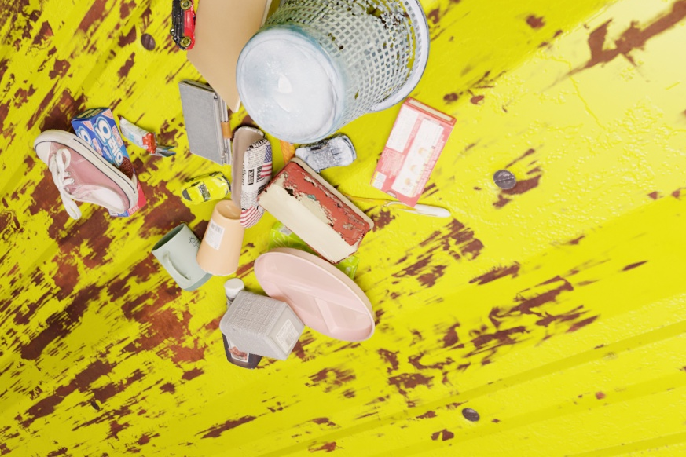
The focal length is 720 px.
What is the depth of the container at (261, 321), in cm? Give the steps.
Edge pixels: (223, 315), (299, 337)
Physical size ≈ 14.2 cm
Size in the image = sqrt((299 - 223)^2 + (337 - 315)^2) = 79 px
Depth = focal length * physical size / size in the image = 720 * 14.2 / 79 = 129.4 cm
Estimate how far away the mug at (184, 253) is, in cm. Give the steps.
Edge pixels: (165, 234), (205, 282)
Physical size ≈ 11.6 cm
Size in the image = sqrt((205 - 165)^2 + (282 - 234)^2) = 62 px
Depth = focal length * physical size / size in the image = 720 * 11.6 / 62 = 134.7 cm
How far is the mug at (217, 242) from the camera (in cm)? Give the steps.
Edge pixels: (228, 199), (214, 275)
Physical size ≈ 13.6 cm
Size in the image = sqrt((228 - 214)^2 + (275 - 199)^2) = 77 px
Depth = focal length * physical size / size in the image = 720 * 13.6 / 77 = 127.2 cm
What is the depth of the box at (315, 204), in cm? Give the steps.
Edge pixels: (272, 178), (357, 249)
Physical size ≈ 17.1 cm
Size in the image = sqrt((357 - 272)^2 + (249 - 178)^2) = 111 px
Depth = focal length * physical size / size in the image = 720 * 17.1 / 111 = 110.9 cm
